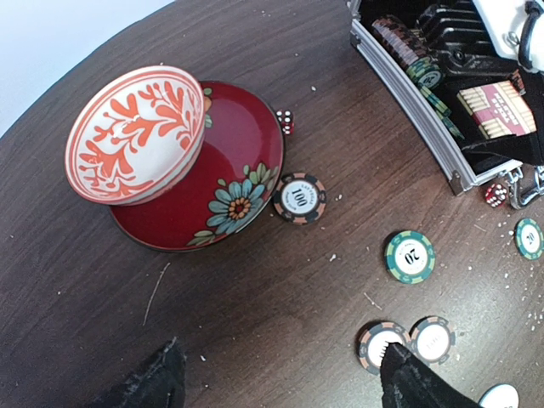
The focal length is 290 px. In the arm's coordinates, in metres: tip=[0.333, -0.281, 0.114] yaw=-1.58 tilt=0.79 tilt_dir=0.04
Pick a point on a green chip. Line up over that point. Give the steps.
Green chip: pixel (528, 237)
Going straight down, the gripper lands at: (289, 339)
Gap right in the picture ~ 0.224 m
Gap up in the picture ~ 0.066 m
Picture right, in the arm's axes = (cos(yaw), sin(yaw)) = (cos(-1.58), sin(-1.58)) = (-0.009, -1.000)
Picture up, in the arm's axes = (-sin(yaw), cos(yaw)) = (1.000, -0.009)
Move = gap right * picture right + gap up * picture up = 0.224 * (-0.009, -1.000) + 0.066 * (1.000, -0.009) = (0.064, -0.225) m
Target = tip + move = (0.333, -0.281) + (0.064, -0.225) = (0.397, -0.506) m
Length of the move = sqrt(0.064**2 + (-0.225)**2) = 0.234 m
Lined up to begin with (within 0.02 m)? 0.234 >= 0.02, so no
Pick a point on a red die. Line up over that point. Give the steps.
Red die: pixel (497, 193)
Going straight down, the gripper lands at: (289, 339)
Gap right in the picture ~ 0.182 m
Gap up in the picture ~ 0.104 m
Picture right, in the arm's axes = (cos(yaw), sin(yaw)) = (cos(-1.58), sin(-1.58)) = (-0.009, -1.000)
Picture up, in the arm's axes = (-sin(yaw), cos(yaw)) = (1.000, -0.009)
Move = gap right * picture right + gap up * picture up = 0.182 * (-0.009, -1.000) + 0.104 * (1.000, -0.009) = (0.102, -0.183) m
Target = tip + move = (0.333, -0.281) + (0.102, -0.183) = (0.435, -0.464) m
Length of the move = sqrt(0.102**2 + (-0.183)**2) = 0.210 m
Lined up to begin with (within 0.02 m)? 0.210 >= 0.02, so no
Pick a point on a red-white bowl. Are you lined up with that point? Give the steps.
Red-white bowl: pixel (134, 140)
Going straight down, the gripper lands at: (289, 339)
Gap right in the picture ~ -0.130 m
Gap up in the picture ~ 0.152 m
Picture right, in the arm's axes = (cos(yaw), sin(yaw)) = (cos(-1.58), sin(-1.58)) = (-0.009, -1.000)
Picture up, in the arm's axes = (-sin(yaw), cos(yaw)) = (1.000, -0.009)
Move = gap right * picture right + gap up * picture up = -0.130 * (-0.009, -1.000) + 0.152 * (1.000, -0.009) = (0.153, 0.129) m
Target = tip + move = (0.333, -0.281) + (0.153, 0.129) = (0.486, -0.152) m
Length of the move = sqrt(0.153**2 + 0.129**2) = 0.200 m
Lined up (within 0.02 m)? 0.200 >= 0.02, so no
